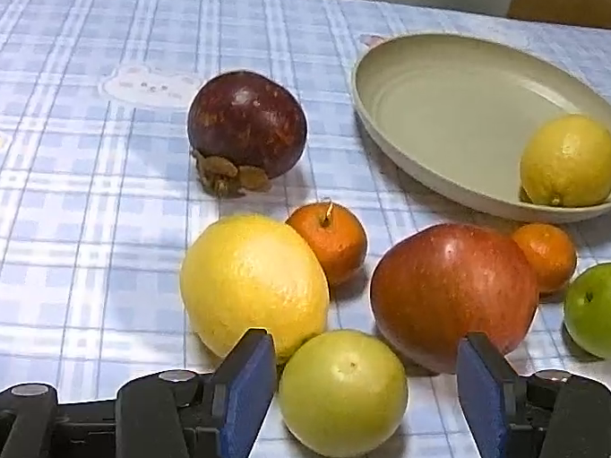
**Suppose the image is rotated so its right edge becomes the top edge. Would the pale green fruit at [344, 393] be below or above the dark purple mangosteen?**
above

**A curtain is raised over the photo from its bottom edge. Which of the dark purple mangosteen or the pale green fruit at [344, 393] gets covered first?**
the pale green fruit

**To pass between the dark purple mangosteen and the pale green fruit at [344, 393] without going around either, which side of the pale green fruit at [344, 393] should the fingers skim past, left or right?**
left

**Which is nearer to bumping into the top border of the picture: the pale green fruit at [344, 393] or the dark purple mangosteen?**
the dark purple mangosteen

